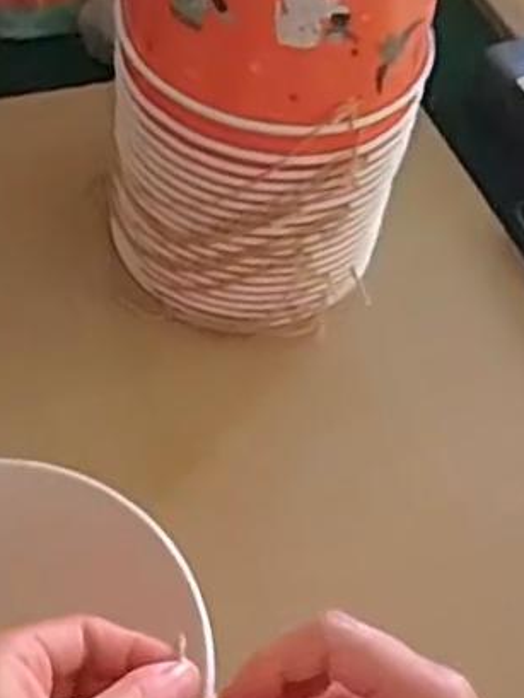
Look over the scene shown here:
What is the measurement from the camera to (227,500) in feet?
1.912

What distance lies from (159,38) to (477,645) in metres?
0.345

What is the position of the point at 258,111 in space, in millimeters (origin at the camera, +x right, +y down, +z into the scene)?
(-2, -111, 479)

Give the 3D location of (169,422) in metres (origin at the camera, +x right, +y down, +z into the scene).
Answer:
(-0.056, 0.044, 0.599)

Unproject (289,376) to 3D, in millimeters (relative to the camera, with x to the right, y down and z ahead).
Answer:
(15, 17, 596)

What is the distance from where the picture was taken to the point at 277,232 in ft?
1.771

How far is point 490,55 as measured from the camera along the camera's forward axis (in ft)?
2.421

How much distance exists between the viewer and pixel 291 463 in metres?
0.582

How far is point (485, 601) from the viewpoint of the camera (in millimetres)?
534

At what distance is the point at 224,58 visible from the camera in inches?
18.36

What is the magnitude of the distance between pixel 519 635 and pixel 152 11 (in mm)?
361

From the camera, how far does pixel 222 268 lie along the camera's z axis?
56.6cm

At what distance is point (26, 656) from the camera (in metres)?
0.298

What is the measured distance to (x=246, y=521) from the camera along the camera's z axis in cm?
57.9

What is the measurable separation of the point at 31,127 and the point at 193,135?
6.59 inches
